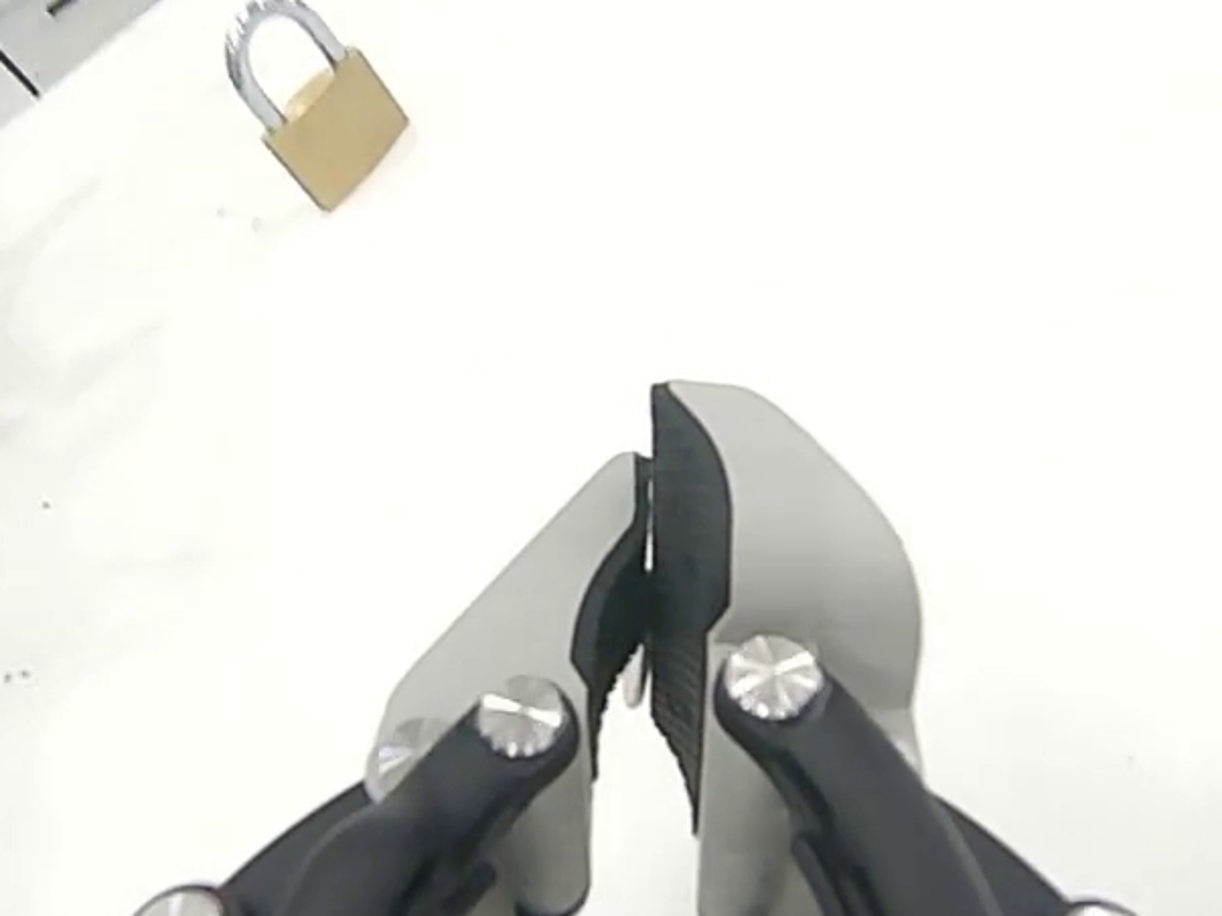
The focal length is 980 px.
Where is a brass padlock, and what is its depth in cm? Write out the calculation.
Location: (341, 120)
Edge pixels: (264, 128), (359, 52)
Apparent span = √((359 − 264)² + (128 − 52)²) = 122 px
Physical span ≈ 3.9 cm
Distance = focal length × physical span / apparent span = 980 × 3.9 / 122 = 31.3 cm
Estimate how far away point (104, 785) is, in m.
0.229
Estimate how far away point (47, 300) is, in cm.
36.6
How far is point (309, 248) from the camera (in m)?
0.310
